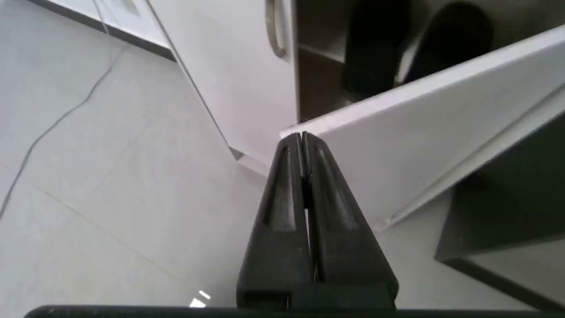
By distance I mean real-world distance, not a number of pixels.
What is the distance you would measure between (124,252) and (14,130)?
33.48 inches

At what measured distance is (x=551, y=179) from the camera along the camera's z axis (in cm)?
56.5

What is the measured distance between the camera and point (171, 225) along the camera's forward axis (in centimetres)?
109.5

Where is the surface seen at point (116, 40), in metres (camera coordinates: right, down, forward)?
(-0.840, -0.593, 1.481)

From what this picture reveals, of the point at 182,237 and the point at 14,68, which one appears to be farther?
the point at 14,68

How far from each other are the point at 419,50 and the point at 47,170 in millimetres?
1464

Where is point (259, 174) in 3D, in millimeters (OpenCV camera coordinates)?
(-85, 70, 1145)

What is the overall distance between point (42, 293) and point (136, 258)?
1.131 ft

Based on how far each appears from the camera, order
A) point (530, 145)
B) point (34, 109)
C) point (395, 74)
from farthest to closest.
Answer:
point (34, 109) > point (530, 145) > point (395, 74)

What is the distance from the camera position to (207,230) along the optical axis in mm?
1078

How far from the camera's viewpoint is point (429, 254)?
980 mm

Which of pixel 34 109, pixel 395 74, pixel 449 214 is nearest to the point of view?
pixel 395 74

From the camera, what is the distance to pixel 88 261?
1.071 m

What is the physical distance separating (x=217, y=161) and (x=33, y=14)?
1.454 m

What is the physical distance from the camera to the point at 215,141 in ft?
3.972

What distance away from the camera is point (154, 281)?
3.356 ft

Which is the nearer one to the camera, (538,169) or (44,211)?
(538,169)

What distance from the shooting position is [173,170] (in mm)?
1180

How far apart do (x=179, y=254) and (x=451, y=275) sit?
93.3 cm

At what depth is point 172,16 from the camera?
0.491m

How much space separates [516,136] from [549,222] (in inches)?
11.55

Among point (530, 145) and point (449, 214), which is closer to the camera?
point (530, 145)

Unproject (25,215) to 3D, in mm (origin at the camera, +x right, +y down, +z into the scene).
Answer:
(-1031, 237, 1166)
